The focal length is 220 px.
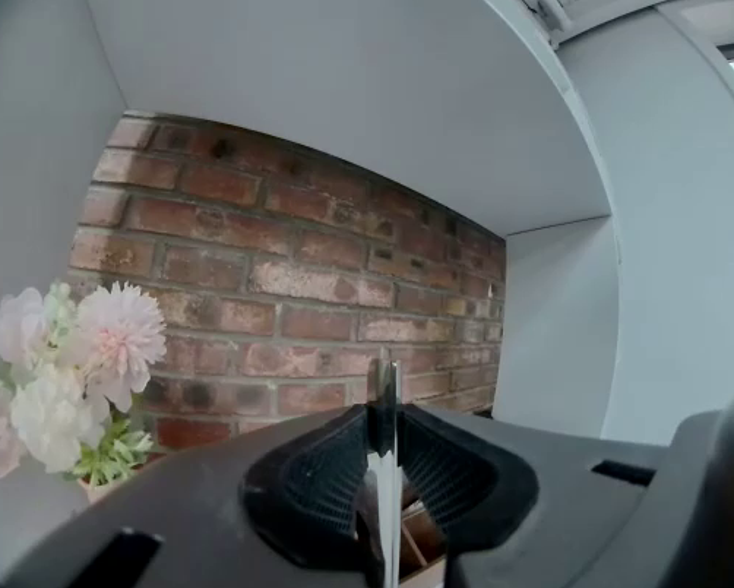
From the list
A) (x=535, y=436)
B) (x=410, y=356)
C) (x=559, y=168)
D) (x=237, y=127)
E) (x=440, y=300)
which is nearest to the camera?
(x=535, y=436)

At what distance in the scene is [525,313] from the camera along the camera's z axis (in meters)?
0.385

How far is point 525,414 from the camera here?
343 millimetres

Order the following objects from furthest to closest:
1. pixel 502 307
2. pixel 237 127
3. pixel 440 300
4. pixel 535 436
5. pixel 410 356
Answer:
1. pixel 502 307
2. pixel 440 300
3. pixel 410 356
4. pixel 237 127
5. pixel 535 436

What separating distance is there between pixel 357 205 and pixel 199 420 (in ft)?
1.357

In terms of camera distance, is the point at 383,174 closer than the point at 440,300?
Yes

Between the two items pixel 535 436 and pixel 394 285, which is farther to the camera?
pixel 394 285

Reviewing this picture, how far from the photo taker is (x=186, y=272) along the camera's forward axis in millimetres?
249

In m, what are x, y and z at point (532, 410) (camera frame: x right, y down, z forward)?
(0.320, 0.227, 0.333)

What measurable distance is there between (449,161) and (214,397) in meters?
0.452

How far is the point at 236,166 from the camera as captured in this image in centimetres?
27.6

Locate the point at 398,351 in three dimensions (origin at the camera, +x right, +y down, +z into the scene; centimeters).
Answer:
(5.8, 10.8, 39.8)

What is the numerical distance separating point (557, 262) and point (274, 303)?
50.2 cm

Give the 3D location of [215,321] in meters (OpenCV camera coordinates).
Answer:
(-0.204, 0.036, 0.266)

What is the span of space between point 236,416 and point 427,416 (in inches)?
12.12

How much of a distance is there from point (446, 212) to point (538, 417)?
47.4 cm

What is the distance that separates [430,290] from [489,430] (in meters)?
0.388

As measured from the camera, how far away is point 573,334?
11.60 inches

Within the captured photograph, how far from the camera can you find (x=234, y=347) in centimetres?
27.5

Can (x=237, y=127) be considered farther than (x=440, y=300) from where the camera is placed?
No

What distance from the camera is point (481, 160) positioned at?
238 mm

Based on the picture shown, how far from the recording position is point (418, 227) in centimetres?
42.9

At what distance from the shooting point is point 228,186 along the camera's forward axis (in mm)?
273
